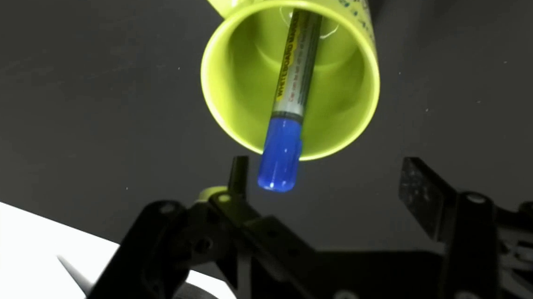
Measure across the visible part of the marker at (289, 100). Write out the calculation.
True size ~ 1.7 cm
Edge pixels: (275, 98), (305, 104)
Size in the image = sqrt((305 - 275)**2 + (104 - 98)**2) = 31 px
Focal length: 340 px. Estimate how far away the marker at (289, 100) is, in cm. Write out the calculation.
Depth = focal length * true size / size in the image = 340 * 1.7 / 31 = 18.6 cm
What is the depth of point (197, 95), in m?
0.301
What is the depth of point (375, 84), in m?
0.157
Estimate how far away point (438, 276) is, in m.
0.085
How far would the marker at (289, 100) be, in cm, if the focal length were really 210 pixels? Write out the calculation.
Depth = focal length * true size / size in the image = 210 * 1.7 / 31 = 11.5 cm
